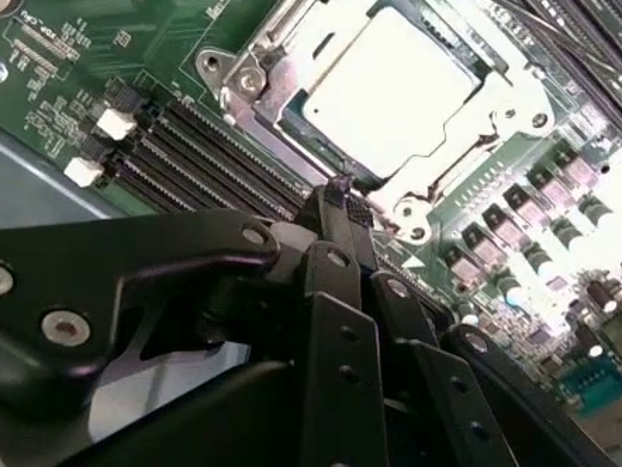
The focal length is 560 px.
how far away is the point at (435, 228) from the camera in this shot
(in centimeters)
20.7 centimeters
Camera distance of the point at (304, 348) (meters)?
0.089 meters
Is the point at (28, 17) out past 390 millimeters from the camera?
no
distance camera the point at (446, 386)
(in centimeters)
9.2 centimeters
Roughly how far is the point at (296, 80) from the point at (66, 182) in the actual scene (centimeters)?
8.7 centimeters
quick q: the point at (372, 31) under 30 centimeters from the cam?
yes
